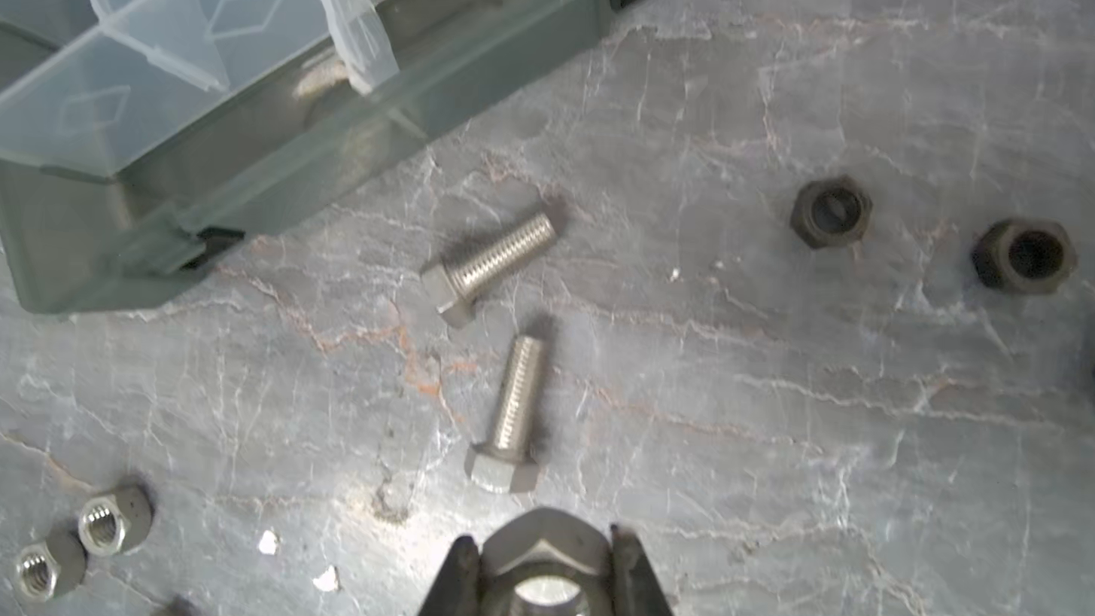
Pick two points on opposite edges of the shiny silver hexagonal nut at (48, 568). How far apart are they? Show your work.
Real span ≈ 2.4 cm
Edges: (35, 543), (63, 594)
Span in pixels = √((63 - 35)² + (594 - 543)²) = 58 px
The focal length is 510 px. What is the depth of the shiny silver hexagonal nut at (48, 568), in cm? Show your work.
Depth = focal length · real span / span in pixels = 510 · 2.4 / 58 = 21.1 cm
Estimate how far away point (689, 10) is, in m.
0.190
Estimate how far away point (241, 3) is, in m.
0.181
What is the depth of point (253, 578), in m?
0.212
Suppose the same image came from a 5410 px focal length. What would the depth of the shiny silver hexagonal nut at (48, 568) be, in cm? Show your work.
Depth = focal length · real span / span in pixels = 5410 · 2.4 / 58 = 223.9 cm
